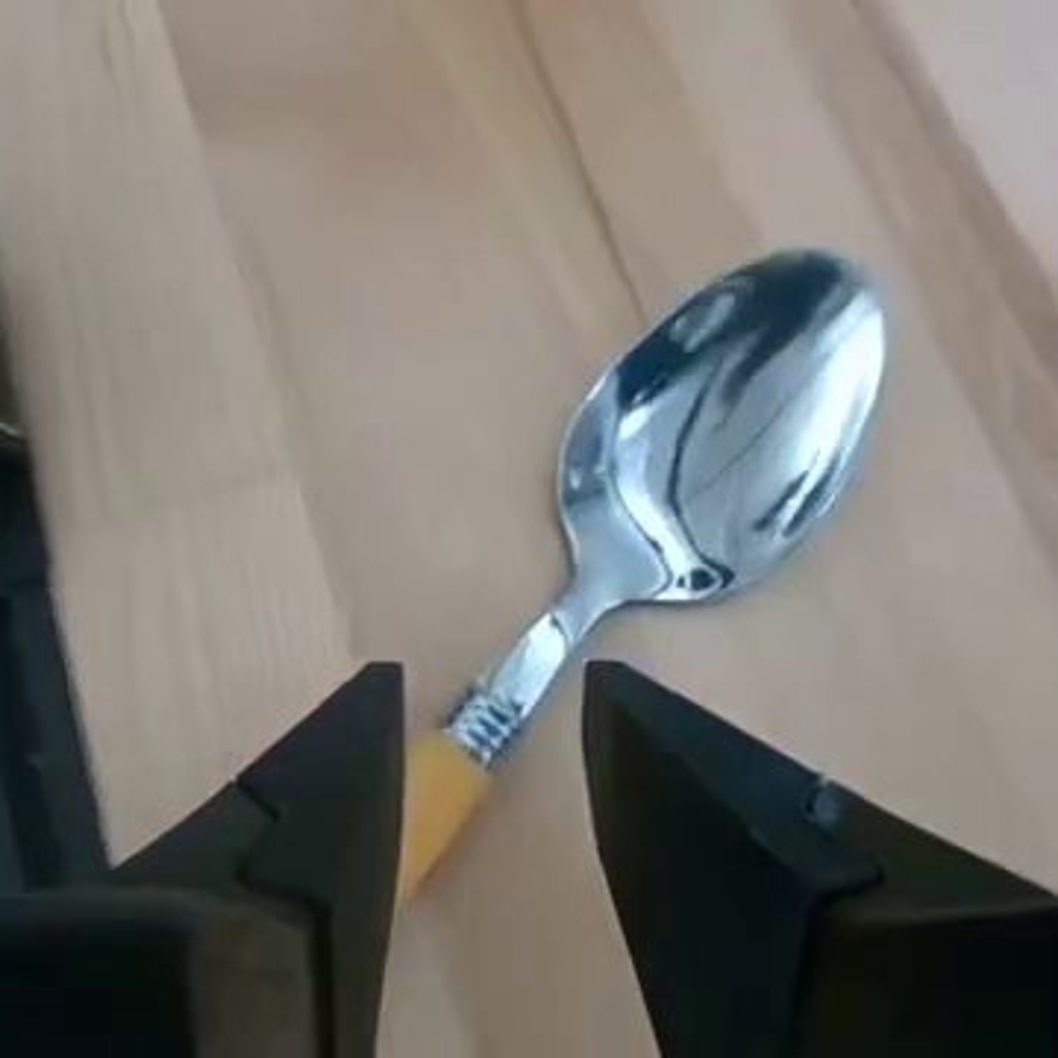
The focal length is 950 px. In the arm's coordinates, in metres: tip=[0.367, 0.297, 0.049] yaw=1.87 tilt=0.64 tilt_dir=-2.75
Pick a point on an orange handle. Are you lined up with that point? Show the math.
Orange handle: at (448, 780)
Spot straight below the gripper: (491, 716)
Error right in the image: about -0.006 m
Error up in the image: about -0.010 m
Image right, in the arm's axes = (cos(yaw), sin(yaw)) = (cos(1.87), sin(1.87)) = (-0.295, 0.956)
Image up, in the arm's axes = (-sin(yaw), cos(yaw)) = (-0.956, -0.295)
Move = error right * image right + error up * image up = -0.006 * (-0.295, 0.956) + (-0.010) * (-0.956, -0.295) = (0.011, -0.003) m
Target = tip + move = (0.367, 0.297) + (0.011, -0.003) = (0.378, 0.294) m
Distance to move = sqrt(0.011^2 + (-0.003)^2) = 0.011 m
Lined up (within 0.02 m)? 0.011 < 0.02, so yes
